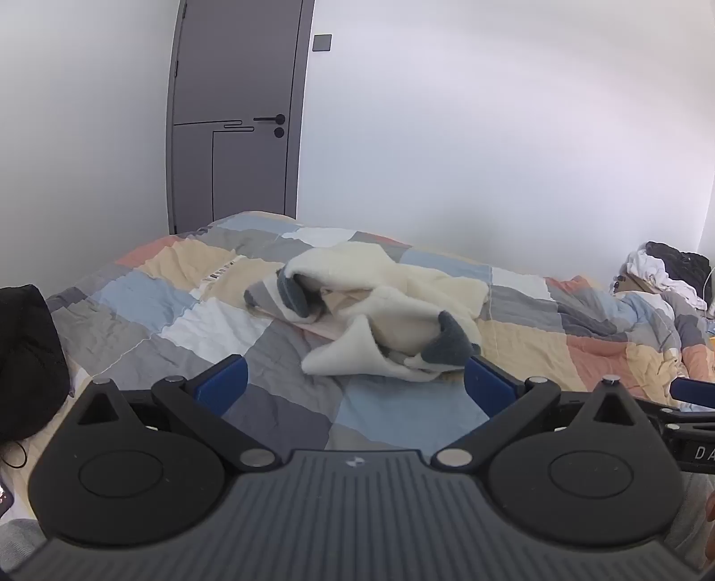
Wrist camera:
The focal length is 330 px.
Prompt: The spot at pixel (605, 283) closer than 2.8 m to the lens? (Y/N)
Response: Y.

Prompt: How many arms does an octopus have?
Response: An octopus has eight arms.

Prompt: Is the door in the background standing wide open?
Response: No, it is closed.

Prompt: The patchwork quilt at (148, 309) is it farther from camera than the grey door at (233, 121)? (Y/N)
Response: N.

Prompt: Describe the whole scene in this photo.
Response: A crumpled cream garment with dark grey-blue parts lies on a bed covered by a multicoloured patchwork bedspread. A dark gripper with blue-padded jaws fills the foreground, and a grey door and plain white walls are behind the bed. Dark items sit at the left edge, and a pile of black and white fabric is at the right.

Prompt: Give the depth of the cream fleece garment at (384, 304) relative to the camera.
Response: Approximately 0.42 m.

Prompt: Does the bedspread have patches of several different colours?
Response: Yes, it does.

